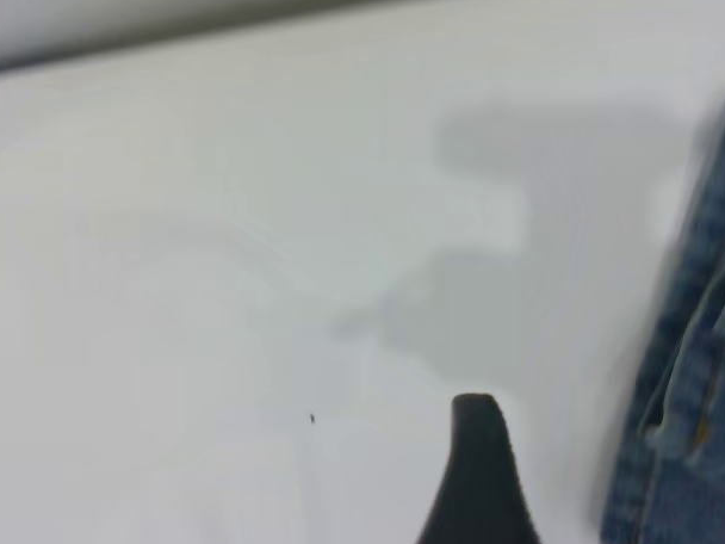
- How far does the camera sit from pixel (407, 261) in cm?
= 32.1
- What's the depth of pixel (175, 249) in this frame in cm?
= 36.7
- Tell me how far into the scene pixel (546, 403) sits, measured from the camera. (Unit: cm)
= 29.3
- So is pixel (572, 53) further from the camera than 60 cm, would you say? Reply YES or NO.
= NO
